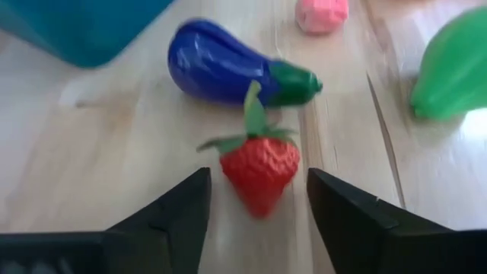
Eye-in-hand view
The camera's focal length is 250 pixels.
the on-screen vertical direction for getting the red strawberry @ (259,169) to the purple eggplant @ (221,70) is up
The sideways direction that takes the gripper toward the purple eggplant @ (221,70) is left.
